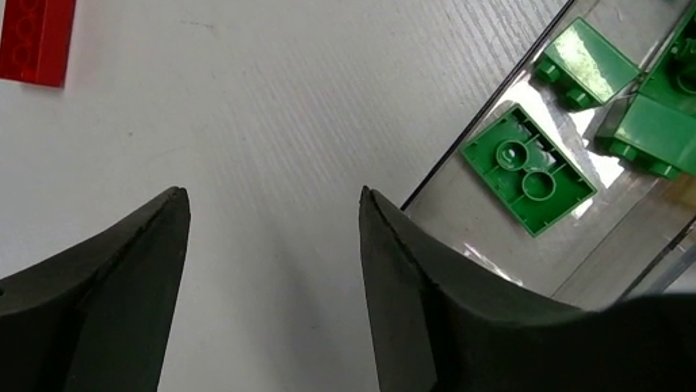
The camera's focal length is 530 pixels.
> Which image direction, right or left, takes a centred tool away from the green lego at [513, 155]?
left
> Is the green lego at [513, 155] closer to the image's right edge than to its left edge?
yes
